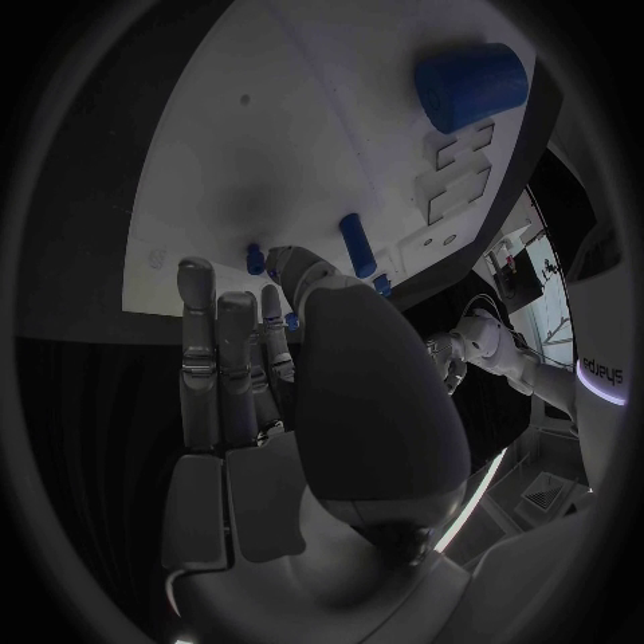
Depth check: which is nearer the camera, pixel (x=376, y=252) or the short blue cylinder at (x=358, y=243)?
(A) pixel (x=376, y=252)
(B) the short blue cylinder at (x=358, y=243)
Answer:
B
Pixel (x=409, y=215) — depth?
(A) 157 millimeters
(B) 95 millimeters
(C) 57 millimeters
(D) 34 millimeters
Answer:
A
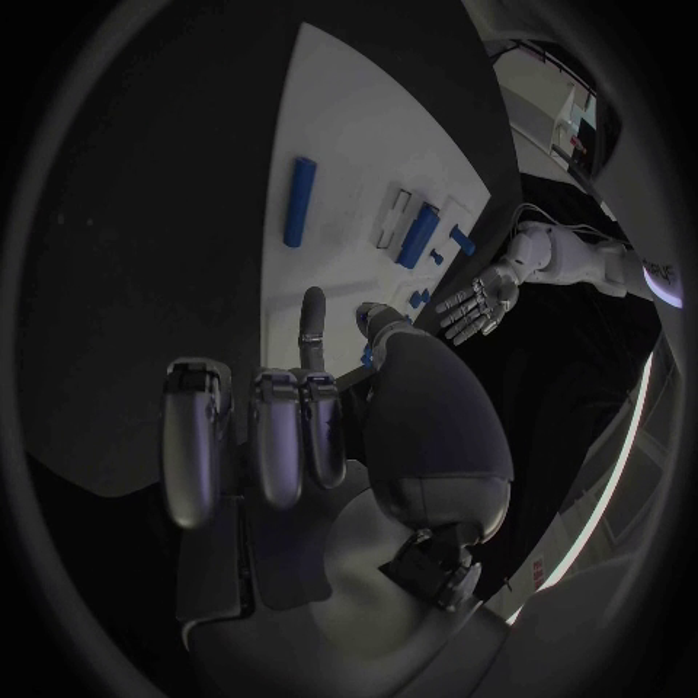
Depth check: which is nearer the camera, pixel (x=298, y=137) or pixel (x=242, y=345)?
(A) pixel (x=242, y=345)
(B) pixel (x=298, y=137)
Answer:
B
The smooth rod at (x=301, y=199) — depth?
(A) 25 millimeters
(B) 12 millimeters
(C) 109 millimeters
(D) 53 millimeters
Answer:
C
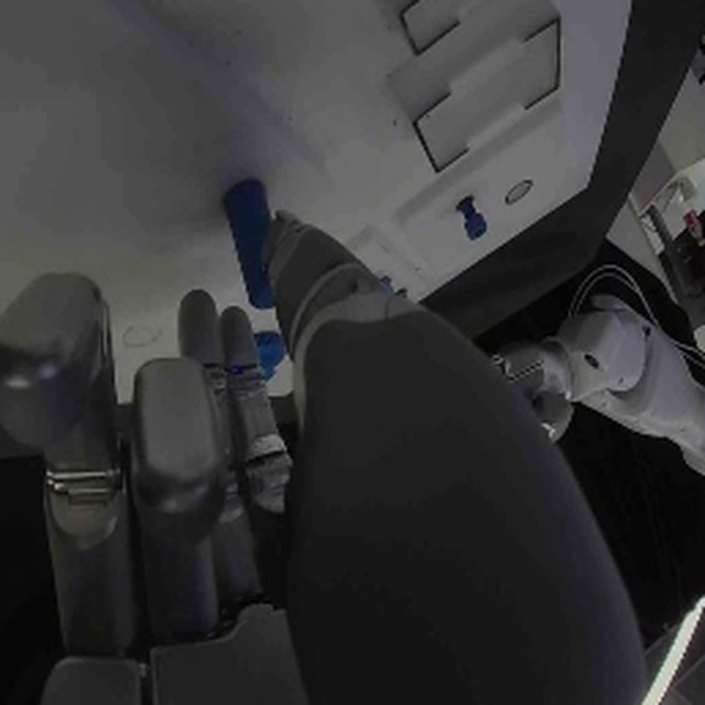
Depth check: which is nearer the camera, pixel (x=419, y=132) or pixel (x=572, y=135)?
(A) pixel (x=419, y=132)
(B) pixel (x=572, y=135)
Answer:
A
Pixel (x=509, y=31) — depth?
(A) 106 millimeters
(B) 67 millimeters
(C) 42 millimeters
Answer:
A
